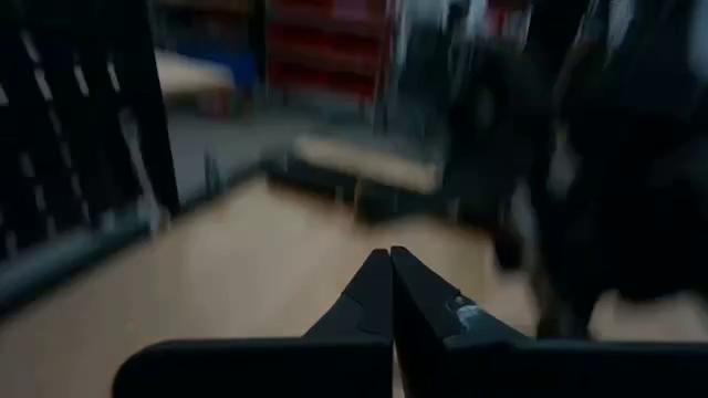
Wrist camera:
Where along the depth axis is the surface at (227,21), counting from the camera? Use m.
3.40

Which of these two is further from the camera: the surface at (501,314), the surface at (417,274)?
surface at (501,314)

Which object lies further away from the lens, the surface at (350,34) or the surface at (189,153)?
surface at (350,34)

